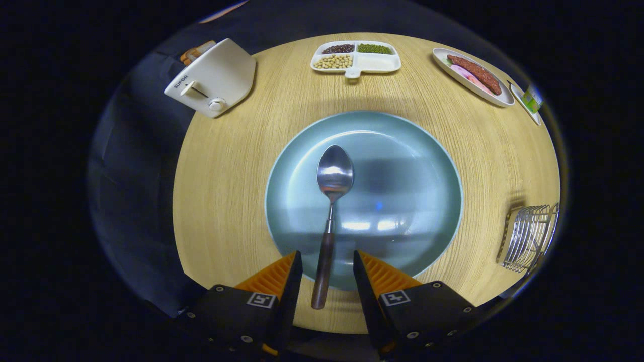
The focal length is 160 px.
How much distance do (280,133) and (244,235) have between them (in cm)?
17.9

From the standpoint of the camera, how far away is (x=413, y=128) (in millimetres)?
144

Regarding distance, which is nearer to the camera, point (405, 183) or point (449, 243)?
point (449, 243)

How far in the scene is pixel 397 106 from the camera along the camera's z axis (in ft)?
0.592

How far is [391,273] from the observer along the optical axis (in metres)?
0.095

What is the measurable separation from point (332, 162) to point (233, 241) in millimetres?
206

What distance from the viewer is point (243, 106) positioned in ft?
0.836

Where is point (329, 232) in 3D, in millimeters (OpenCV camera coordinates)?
(3, 49, 153)

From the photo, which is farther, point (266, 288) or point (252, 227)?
point (252, 227)

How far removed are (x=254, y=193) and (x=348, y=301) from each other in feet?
0.704

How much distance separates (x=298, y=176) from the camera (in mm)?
189

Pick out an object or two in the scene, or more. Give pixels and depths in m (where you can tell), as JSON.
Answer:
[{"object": "small tray", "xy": [537, 118]}, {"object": "wire cutlery holder", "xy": [529, 238]}, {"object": "pale blue plate", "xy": [402, 166], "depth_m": 0.162}, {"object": "white toaster", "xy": [214, 78]}, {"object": "metal spoon", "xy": [329, 211], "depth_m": 0.167}]

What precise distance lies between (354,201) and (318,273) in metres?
0.093

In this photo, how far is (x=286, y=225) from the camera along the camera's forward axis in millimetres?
181

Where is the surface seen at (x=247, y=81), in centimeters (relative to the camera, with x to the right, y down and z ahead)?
(-15.2, -23.5, 22.5)

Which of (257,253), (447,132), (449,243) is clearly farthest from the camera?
(257,253)

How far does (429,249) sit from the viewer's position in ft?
0.441

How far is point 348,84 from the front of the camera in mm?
203
